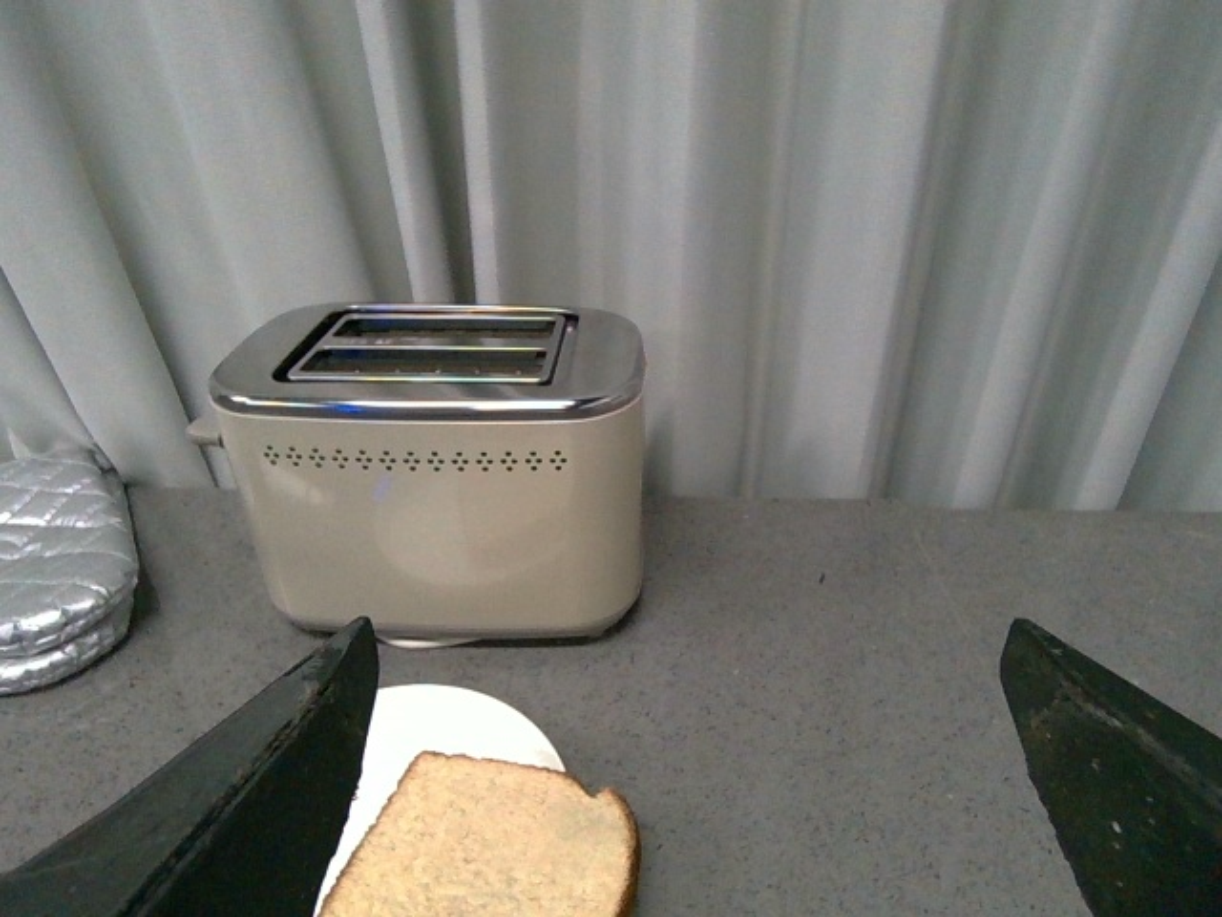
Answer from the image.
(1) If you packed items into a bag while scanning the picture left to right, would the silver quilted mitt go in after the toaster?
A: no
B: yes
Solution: A: no
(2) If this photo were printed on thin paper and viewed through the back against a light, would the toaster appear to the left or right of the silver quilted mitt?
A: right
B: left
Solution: B: left
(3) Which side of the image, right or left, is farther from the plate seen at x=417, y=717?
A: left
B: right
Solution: B: right
